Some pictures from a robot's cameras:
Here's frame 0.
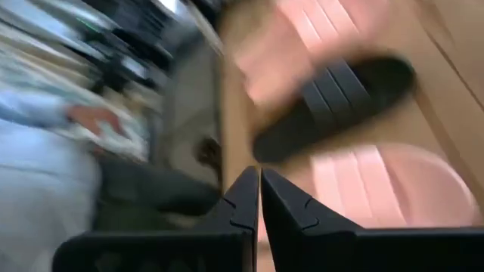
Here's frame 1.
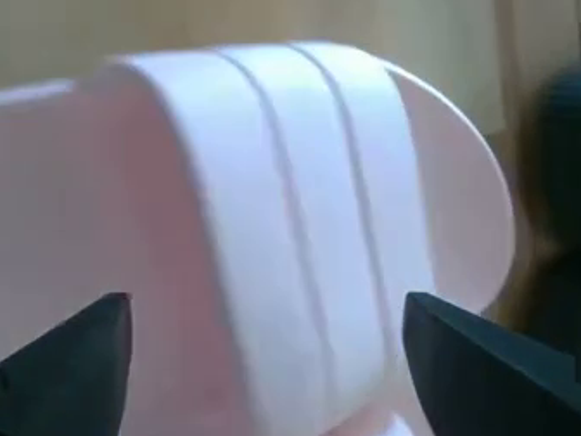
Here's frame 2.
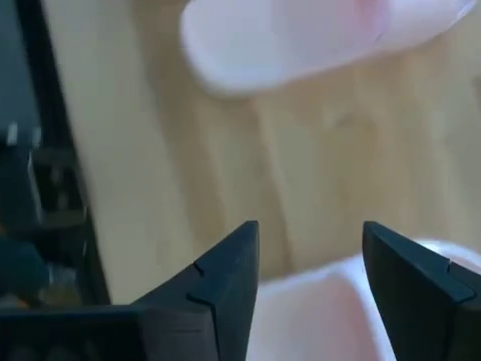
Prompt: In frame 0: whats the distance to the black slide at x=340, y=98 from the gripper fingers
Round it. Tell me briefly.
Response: Approximately 28 centimetres.

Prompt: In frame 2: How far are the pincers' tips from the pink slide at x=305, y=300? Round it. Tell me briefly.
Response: Looks like 15 centimetres.

